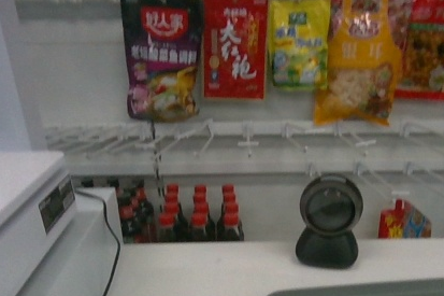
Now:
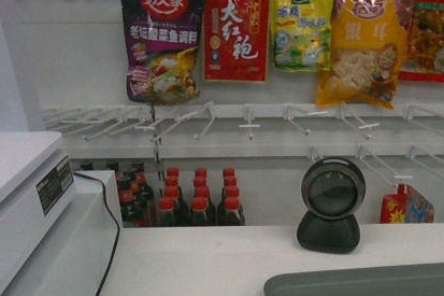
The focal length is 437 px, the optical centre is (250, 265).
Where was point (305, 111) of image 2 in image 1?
[303, 128]
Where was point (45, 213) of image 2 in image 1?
[47, 232]
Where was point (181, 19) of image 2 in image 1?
[181, 40]
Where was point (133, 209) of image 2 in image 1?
[134, 225]
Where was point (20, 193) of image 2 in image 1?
[23, 212]
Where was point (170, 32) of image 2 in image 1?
[170, 52]
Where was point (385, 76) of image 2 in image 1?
[381, 94]
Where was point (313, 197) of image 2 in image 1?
[311, 214]
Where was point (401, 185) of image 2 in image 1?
[398, 201]
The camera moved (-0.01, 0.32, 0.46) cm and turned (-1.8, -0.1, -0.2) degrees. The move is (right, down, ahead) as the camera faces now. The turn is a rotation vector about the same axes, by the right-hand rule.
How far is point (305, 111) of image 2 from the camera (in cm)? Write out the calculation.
In image 1: (303, 128)
Lens distortion: small
With the camera's turn undone = (303, 128) rotated by (1.8, 0.1, 0.2) degrees = (305, 113)
Shift in y = 113 - 111 = 2 px, too small to triangulate
Depth: about 103.6 cm
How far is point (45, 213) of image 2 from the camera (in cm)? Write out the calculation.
In image 1: (47, 232)
Lens distortion: small
With the camera's turn undone = (47, 232) rotated by (1.8, 0.1, 0.2) degrees = (47, 217)
Shift in y = 217 - 213 = 4 px, too small to triangulate
Depth: about 42.2 cm
